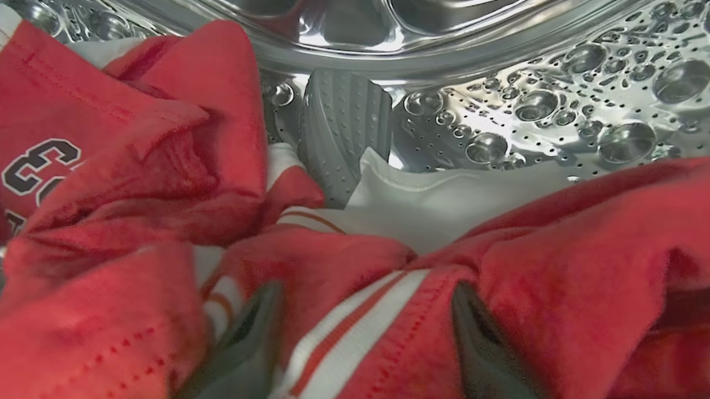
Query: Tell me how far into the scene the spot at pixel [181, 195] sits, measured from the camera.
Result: Estimated at 14.6 centimetres.
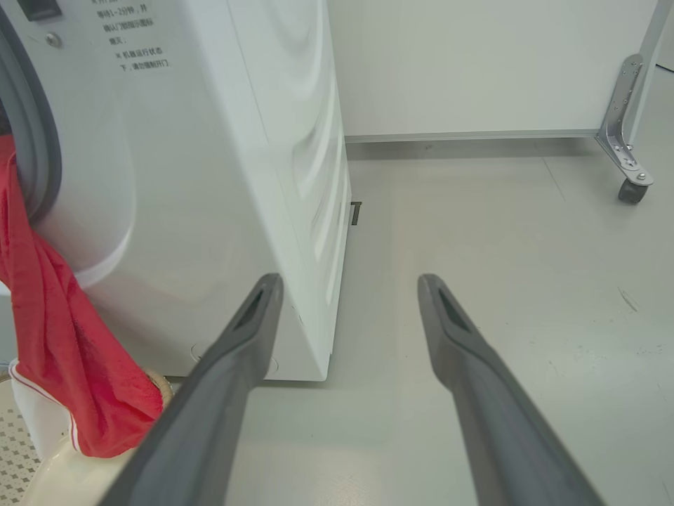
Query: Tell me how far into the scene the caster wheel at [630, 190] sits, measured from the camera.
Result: Estimated at 63.2 centimetres.
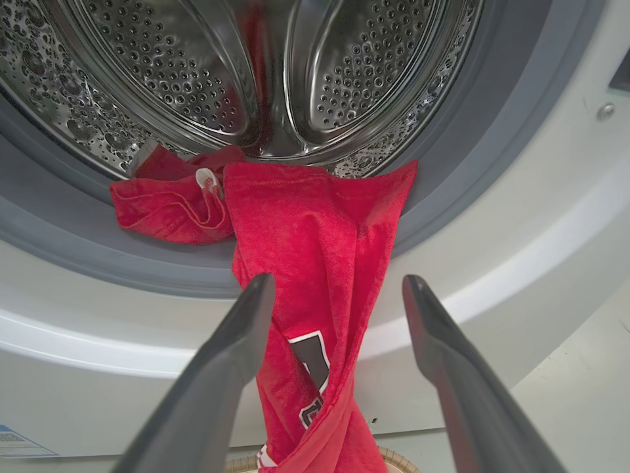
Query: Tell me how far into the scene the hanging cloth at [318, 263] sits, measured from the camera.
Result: Estimated at 18.0 centimetres.
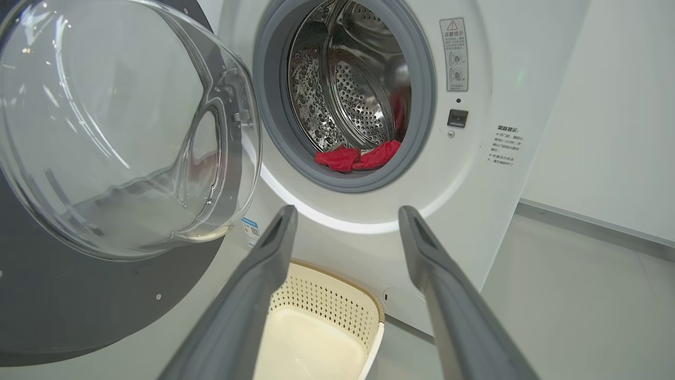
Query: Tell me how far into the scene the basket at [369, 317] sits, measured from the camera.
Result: Estimated at 46.6 centimetres.
